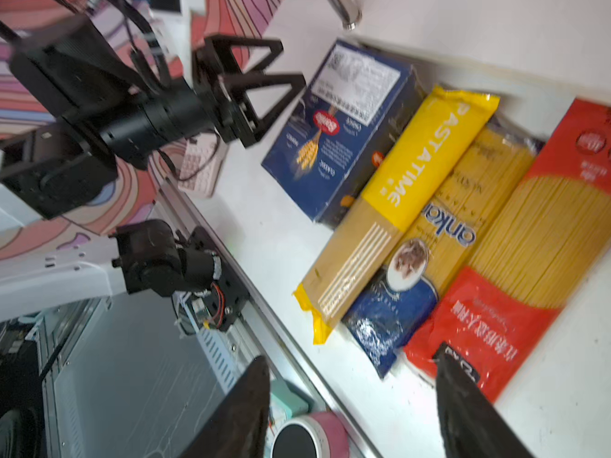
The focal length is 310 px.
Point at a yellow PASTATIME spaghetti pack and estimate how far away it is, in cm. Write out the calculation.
Location: (448, 121)
Endpoints: (312, 306), (469, 92)
Apparent size = sqrt((469 - 312)^2 + (306 - 92)^2) = 265 px
Actual size: about 28.9 cm
Distance = focal length * actual size / apparent size = 310 * 28.9 / 265 = 33.8 cm
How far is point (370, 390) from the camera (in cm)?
33.6
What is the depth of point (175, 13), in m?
0.272
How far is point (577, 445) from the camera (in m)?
0.252
